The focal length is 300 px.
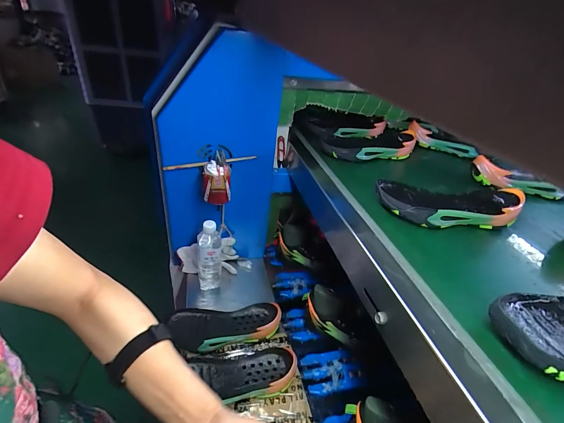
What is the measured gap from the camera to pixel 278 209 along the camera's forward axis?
937 mm

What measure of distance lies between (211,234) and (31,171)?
524 mm

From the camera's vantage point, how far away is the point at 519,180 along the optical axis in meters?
0.689

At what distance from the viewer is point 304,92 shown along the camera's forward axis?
2.388 ft

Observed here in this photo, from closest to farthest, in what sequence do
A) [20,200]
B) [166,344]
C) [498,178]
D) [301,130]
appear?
[20,200]
[166,344]
[498,178]
[301,130]

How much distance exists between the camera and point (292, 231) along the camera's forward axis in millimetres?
960

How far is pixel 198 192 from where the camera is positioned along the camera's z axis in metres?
0.776

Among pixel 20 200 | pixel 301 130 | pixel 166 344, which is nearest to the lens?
pixel 20 200

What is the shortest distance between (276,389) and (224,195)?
1.437ft

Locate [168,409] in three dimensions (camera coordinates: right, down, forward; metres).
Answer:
(-0.124, 0.216, 0.325)

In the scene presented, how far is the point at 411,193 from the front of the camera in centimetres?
58.9

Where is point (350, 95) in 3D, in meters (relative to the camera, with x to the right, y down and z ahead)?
(0.175, -0.295, 0.750)

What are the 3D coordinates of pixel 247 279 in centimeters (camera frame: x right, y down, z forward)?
(-10.4, 20.7, 89.9)

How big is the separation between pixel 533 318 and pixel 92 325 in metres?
0.529

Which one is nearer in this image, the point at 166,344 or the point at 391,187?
the point at 166,344

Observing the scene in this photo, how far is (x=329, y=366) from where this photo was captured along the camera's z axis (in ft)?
2.306

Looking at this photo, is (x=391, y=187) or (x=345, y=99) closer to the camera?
(x=391, y=187)

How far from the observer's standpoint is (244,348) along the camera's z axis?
2.277 ft

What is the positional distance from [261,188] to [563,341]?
0.701 metres

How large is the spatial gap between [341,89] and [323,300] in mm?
522

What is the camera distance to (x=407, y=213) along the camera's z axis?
0.518m

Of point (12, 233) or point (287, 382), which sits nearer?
point (12, 233)

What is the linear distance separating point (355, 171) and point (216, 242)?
40.4 cm
